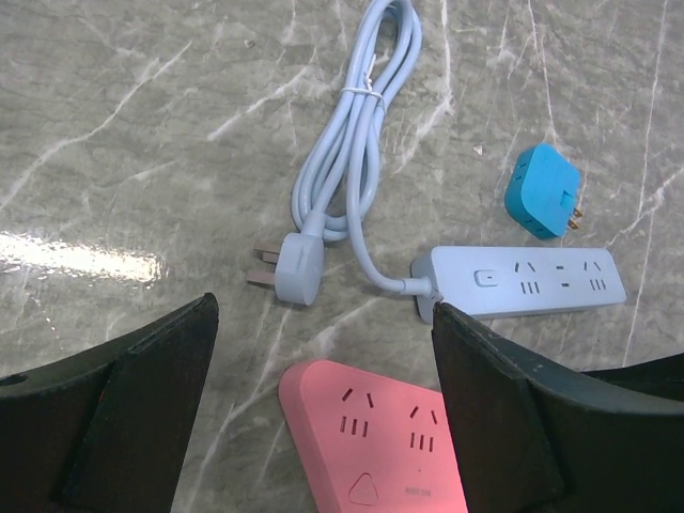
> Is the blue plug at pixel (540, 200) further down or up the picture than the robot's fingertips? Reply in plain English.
The blue plug at pixel (540, 200) is further up in the picture.
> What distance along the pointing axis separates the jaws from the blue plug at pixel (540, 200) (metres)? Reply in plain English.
It's 0.153m.
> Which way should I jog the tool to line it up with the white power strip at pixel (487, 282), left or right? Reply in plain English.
Pretty sure it's right.
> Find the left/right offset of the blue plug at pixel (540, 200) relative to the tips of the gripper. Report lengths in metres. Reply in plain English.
Roughly 0.153m to the right for the blue plug at pixel (540, 200).
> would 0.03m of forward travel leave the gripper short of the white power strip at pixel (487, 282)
yes
